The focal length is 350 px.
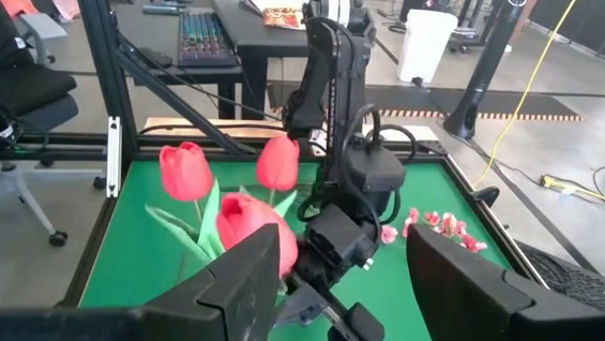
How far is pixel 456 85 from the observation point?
3.624m

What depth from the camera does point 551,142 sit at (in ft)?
9.446

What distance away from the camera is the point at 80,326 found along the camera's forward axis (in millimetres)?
34

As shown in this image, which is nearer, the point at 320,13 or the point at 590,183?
the point at 320,13

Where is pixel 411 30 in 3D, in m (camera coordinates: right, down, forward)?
(1.048, -1.336, 3.304)

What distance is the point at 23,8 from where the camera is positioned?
8.089ft

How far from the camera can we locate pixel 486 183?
2.296 meters

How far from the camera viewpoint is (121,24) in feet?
3.883

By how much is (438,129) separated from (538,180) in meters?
0.820

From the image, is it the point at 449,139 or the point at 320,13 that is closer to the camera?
the point at 320,13

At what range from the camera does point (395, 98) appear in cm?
321.9

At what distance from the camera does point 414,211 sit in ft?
2.291

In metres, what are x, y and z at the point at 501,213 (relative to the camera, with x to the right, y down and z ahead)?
(1.226, 0.267, 2.069)

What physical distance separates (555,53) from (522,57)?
100.6 cm

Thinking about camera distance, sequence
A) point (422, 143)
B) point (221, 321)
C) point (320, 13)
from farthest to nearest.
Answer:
point (422, 143), point (320, 13), point (221, 321)

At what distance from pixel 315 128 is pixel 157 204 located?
350mm

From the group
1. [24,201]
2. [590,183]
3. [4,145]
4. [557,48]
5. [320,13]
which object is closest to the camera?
[320,13]

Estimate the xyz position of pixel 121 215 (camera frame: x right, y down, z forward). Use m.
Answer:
(-0.325, 0.080, 0.624)

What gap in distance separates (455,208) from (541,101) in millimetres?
3622

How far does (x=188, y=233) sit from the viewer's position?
28.4 centimetres

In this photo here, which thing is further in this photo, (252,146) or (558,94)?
(558,94)

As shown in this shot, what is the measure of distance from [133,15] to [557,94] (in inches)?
167.90

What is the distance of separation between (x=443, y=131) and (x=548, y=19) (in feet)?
11.982
